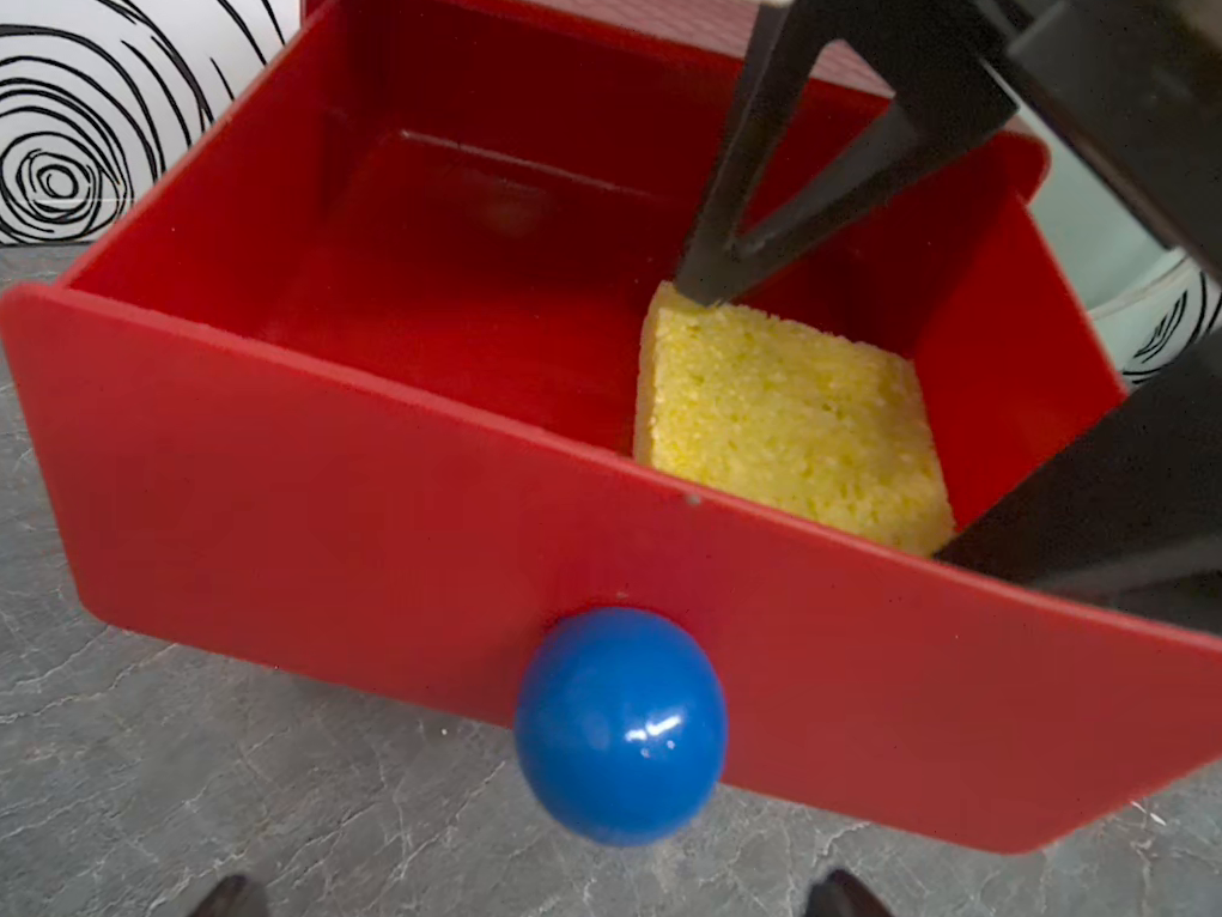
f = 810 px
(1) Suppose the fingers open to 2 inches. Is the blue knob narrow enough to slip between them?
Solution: Yes
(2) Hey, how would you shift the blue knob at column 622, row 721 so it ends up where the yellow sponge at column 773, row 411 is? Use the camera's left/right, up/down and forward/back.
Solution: Right by 2 inches, up by 2 inches, forward by 4 inches
